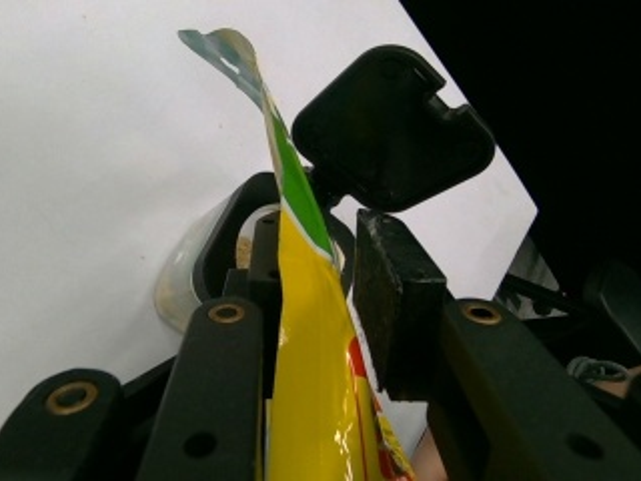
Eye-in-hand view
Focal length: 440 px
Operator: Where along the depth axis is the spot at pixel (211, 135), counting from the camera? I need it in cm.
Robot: approx. 29.2cm
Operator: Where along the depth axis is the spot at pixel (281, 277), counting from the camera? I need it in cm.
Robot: approx. 8.6cm
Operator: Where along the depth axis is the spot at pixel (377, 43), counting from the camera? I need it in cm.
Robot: approx. 42.4cm
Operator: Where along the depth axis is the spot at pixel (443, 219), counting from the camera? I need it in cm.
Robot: approx. 41.8cm
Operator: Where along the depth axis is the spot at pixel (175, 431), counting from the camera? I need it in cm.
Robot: approx. 5.0cm
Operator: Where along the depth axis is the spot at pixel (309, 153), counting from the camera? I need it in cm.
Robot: approx. 21.5cm
